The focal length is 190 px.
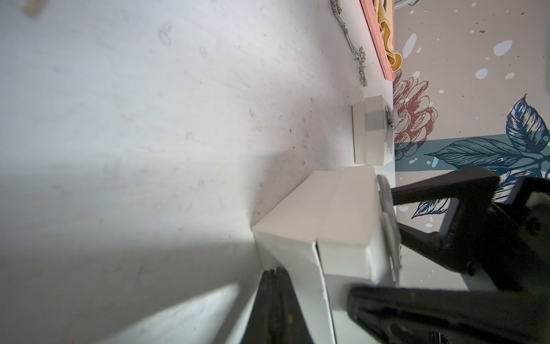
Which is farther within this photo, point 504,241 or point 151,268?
point 504,241

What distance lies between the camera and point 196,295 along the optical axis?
74 millimetres

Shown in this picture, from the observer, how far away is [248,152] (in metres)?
0.094

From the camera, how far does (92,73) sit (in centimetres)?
4.9

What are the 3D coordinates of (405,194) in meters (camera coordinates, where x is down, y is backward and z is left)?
(0.014, -0.129, -0.085)

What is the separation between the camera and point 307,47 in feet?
0.474

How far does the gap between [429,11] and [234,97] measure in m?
0.793

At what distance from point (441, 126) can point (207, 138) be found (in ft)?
2.351

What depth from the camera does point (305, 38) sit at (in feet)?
0.468

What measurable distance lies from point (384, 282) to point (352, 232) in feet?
0.083

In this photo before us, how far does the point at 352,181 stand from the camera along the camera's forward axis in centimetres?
11.4

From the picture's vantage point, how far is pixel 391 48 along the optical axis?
0.415 m

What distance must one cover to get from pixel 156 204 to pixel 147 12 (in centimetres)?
5.6

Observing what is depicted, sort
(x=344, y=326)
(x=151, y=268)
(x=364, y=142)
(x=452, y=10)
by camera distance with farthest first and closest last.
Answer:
1. (x=452, y=10)
2. (x=364, y=142)
3. (x=344, y=326)
4. (x=151, y=268)

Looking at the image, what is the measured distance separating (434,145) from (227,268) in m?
0.708

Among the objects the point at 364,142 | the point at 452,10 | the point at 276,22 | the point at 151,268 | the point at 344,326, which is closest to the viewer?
the point at 151,268

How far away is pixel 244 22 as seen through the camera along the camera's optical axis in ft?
0.300

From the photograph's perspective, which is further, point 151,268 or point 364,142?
point 364,142

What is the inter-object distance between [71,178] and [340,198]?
0.325 feet

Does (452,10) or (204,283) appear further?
(452,10)

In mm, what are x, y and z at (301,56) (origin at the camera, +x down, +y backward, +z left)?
(-77, -137, -19)

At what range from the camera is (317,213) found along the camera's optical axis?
9.4 cm

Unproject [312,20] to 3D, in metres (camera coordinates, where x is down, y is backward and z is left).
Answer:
(-0.113, -0.153, -0.029)
